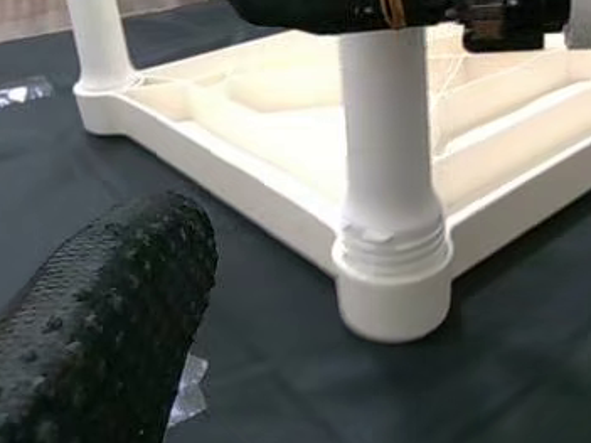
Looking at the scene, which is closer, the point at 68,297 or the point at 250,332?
the point at 68,297

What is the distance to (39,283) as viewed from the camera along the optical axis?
74 millimetres

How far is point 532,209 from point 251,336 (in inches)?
5.77

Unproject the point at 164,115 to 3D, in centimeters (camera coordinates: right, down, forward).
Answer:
(-8.9, -7.3, 47.5)

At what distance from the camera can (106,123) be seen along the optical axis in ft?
1.658

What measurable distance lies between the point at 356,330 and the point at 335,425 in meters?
0.050

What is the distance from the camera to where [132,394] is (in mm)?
75

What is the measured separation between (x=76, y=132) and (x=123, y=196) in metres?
0.127

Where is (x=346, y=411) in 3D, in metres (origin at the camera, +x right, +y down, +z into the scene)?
(0.020, 0.072, 0.266)

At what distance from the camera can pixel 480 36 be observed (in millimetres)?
222

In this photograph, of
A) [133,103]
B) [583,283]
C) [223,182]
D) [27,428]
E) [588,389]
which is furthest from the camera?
[133,103]

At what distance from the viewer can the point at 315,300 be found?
323 mm

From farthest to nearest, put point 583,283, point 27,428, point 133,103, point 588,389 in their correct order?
point 133,103, point 583,283, point 588,389, point 27,428

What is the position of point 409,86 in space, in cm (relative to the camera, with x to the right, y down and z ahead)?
(4.1, -4.8, 23.8)

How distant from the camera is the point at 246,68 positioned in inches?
20.05

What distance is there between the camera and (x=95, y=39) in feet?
1.565

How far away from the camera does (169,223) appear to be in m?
0.090

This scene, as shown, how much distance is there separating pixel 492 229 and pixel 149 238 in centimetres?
25.2

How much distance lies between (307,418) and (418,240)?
0.079m

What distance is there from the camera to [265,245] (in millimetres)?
367

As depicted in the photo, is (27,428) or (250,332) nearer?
(27,428)

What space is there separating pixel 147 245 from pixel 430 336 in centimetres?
22.6

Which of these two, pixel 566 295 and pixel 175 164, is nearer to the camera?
pixel 566 295
